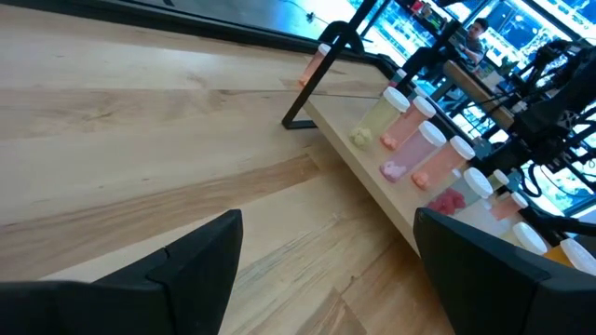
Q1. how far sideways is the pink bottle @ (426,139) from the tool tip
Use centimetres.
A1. right: 10.0 cm

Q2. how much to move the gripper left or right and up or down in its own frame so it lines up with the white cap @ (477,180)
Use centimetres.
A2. right: 13.4 cm and down: 3.7 cm

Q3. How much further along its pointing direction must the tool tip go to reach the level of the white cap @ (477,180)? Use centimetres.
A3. 13.2 cm

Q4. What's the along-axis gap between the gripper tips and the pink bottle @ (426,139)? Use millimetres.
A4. 161 mm

